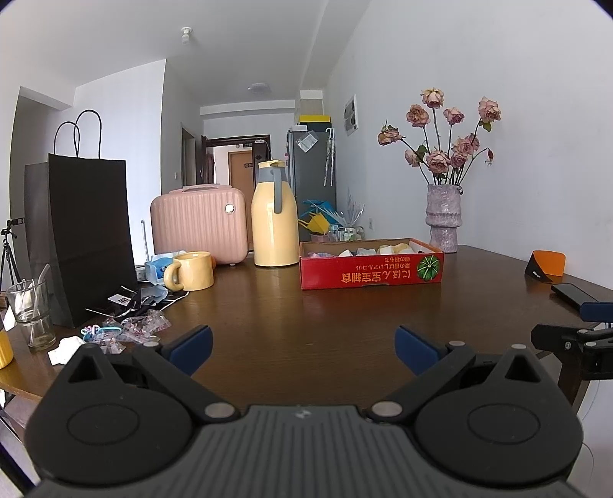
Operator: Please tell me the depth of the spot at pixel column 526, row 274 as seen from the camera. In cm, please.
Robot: Estimated at 60.5 cm.
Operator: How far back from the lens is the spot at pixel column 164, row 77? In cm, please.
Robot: Looks like 252.0 cm.
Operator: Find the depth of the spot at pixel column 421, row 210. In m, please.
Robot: 1.503 m or so.
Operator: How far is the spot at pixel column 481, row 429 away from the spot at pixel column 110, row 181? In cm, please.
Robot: That's roughly 71.1 cm.
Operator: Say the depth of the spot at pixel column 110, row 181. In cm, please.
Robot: I'd say 52.8 cm.
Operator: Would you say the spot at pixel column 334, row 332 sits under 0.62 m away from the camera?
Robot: yes
